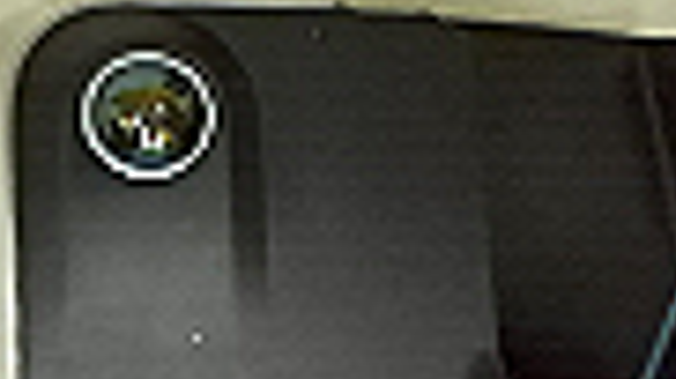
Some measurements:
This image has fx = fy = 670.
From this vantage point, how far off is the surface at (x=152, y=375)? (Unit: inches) 11.9 inches
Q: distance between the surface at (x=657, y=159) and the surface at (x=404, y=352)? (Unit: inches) 10.1 inches
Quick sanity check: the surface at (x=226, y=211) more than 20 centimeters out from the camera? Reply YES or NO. YES
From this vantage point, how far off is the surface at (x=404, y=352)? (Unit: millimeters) 335 millimeters
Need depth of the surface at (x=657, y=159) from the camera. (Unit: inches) 18.3 inches
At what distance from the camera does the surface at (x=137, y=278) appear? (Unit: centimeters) 30.2 centimeters
